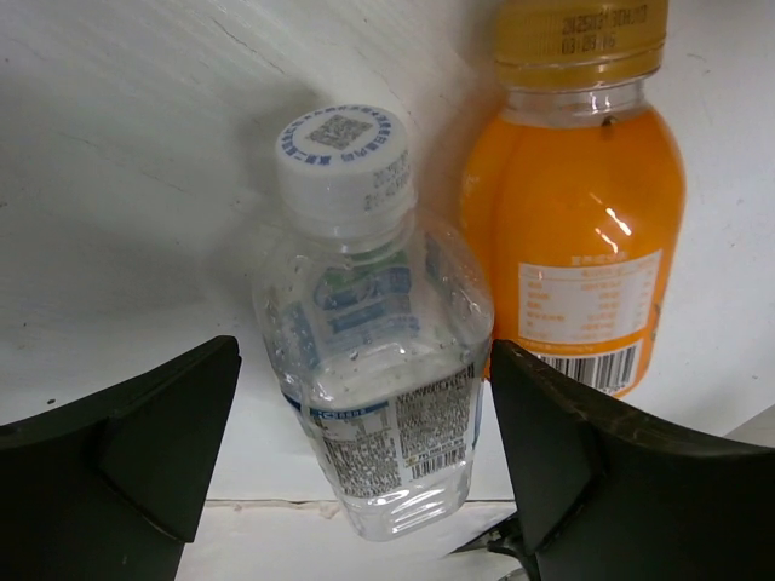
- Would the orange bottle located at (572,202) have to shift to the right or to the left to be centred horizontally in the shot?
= left
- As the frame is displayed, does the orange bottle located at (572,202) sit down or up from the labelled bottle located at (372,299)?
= up
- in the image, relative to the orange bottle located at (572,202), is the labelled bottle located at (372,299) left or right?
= left
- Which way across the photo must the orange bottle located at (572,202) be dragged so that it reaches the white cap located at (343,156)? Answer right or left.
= left
